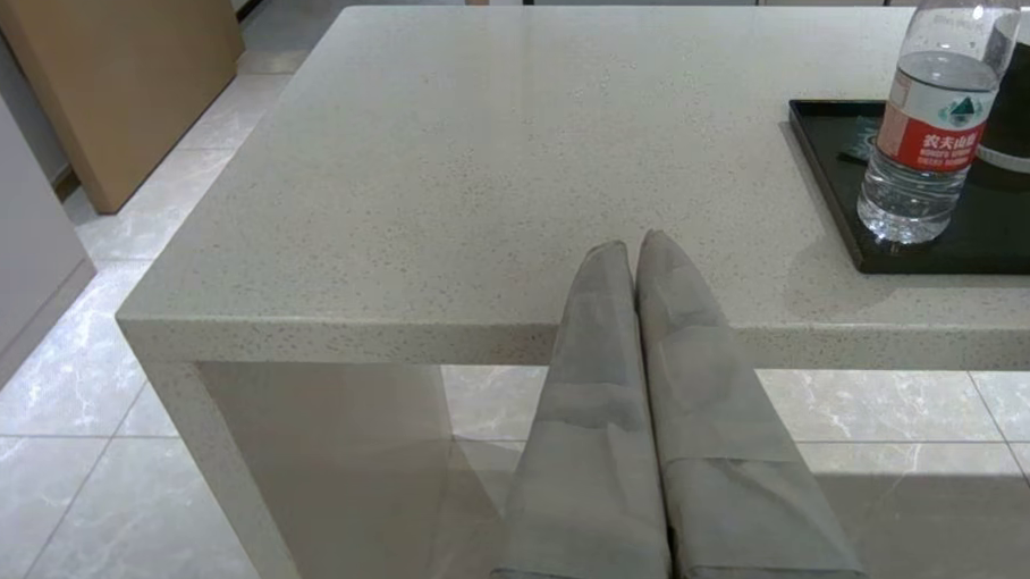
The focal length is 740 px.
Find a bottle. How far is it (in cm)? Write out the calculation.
Position in the image: (933, 89)
Opposite edges: (898, 59), (996, 94)
Span in pixels = √((996 − 898)² + (94 − 59)²) = 104 px
Actual span ≈ 6.4 cm
Distance = focal length × actual span / span in pixels = 740 × 6.4 / 104 = 45.5 cm
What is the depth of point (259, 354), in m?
0.491
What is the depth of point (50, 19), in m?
1.869
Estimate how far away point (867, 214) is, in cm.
54.5
